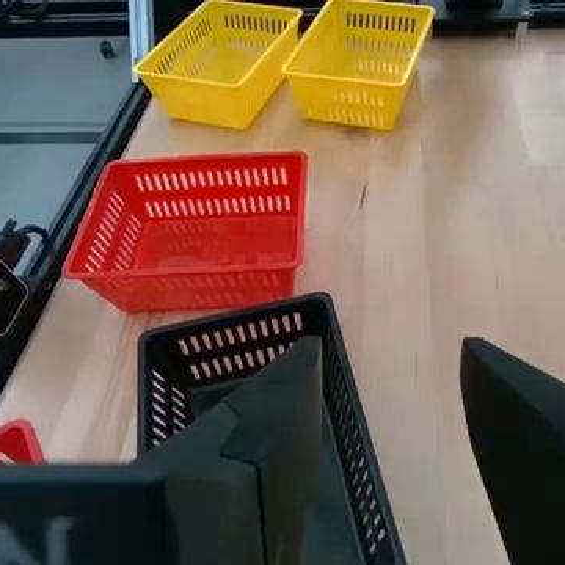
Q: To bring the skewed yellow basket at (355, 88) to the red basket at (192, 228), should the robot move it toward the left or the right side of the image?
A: Left.
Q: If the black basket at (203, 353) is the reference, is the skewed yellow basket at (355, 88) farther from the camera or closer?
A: Farther.
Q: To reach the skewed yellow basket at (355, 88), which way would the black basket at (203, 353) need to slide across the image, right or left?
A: Right.
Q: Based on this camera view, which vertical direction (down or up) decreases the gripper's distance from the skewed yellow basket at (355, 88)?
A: Up.
